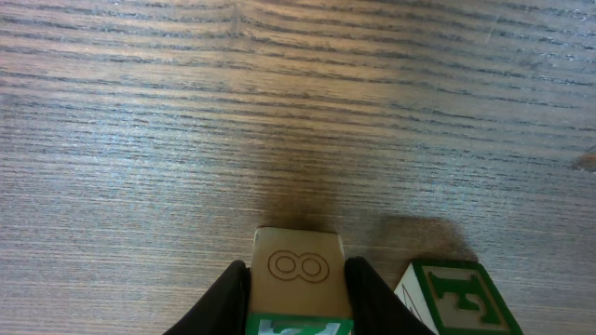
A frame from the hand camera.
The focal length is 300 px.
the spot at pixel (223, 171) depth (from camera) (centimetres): 8.9
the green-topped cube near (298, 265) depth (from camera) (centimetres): 9.1
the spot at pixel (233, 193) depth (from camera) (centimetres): 9.4
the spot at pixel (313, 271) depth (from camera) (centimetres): 9.0
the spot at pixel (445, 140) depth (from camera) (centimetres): 8.3
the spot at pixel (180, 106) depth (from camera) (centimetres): 7.7
